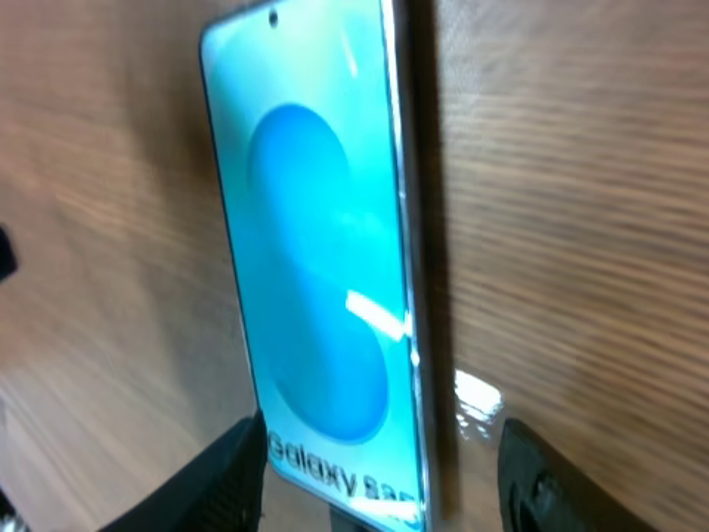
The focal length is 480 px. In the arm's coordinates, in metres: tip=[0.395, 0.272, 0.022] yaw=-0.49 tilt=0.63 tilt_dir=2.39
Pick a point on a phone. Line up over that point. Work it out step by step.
Phone: pixel (303, 58)
Spot straight below the gripper: (451, 380)
Error right in the image ~ -0.036 m
Error up in the image ~ 0.075 m
Image right, in the arm's axes = (cos(yaw), sin(yaw)) = (cos(-0.49), sin(-0.49)) = (0.882, -0.471)
Image up, in the arm's axes = (-sin(yaw), cos(yaw)) = (0.471, 0.882)
Move = error right * image right + error up * image up = -0.036 * (0.882, -0.471) + 0.075 * (0.471, 0.882) = (0.004, 0.083) m
Goal = tip + move = (0.395, 0.272) + (0.004, 0.083) = (0.399, 0.355) m
Length of the move = sqrt(0.004**2 + 0.083**2) = 0.083 m
Lined up before moving (within 0.02 m)? 0.083 >= 0.02, so no
